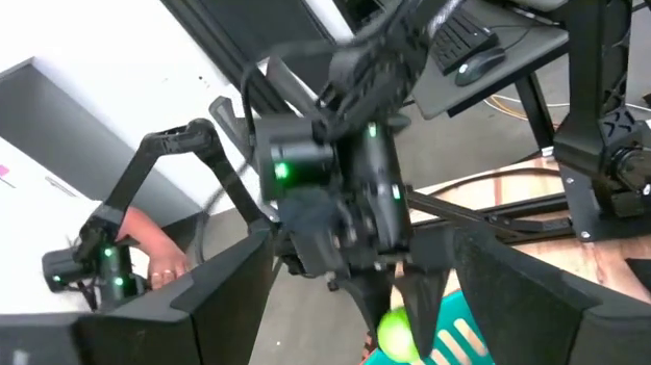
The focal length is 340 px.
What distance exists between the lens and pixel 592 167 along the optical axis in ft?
1.284

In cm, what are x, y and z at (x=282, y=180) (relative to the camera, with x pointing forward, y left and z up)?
(25.3, 3.2, 0.2)

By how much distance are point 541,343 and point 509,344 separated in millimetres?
12

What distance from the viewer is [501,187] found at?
62.0 cm

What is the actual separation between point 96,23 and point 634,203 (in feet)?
10.549

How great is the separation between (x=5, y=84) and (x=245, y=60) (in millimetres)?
3671

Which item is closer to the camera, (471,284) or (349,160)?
(471,284)

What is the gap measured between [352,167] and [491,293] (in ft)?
0.589

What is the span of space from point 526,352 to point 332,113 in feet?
0.717

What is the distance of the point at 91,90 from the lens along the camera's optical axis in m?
3.028

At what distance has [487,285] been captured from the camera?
0.274 feet

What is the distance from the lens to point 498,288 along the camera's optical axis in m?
0.080

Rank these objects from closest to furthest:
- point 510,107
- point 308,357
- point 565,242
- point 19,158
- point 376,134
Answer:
point 376,134 → point 565,242 → point 308,357 → point 510,107 → point 19,158

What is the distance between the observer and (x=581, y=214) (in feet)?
1.529

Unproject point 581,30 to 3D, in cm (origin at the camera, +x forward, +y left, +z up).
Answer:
(33.7, -26.3, 15.6)

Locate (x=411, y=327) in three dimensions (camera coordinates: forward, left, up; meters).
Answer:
(0.254, -0.066, -0.110)

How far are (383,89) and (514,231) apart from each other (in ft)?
1.269

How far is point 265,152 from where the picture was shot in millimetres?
250

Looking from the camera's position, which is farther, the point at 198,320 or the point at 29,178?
the point at 29,178

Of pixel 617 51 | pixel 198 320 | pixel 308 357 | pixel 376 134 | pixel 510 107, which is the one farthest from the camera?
pixel 510 107

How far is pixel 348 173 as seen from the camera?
260mm

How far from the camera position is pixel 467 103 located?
843mm

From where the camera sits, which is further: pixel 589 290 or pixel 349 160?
pixel 349 160
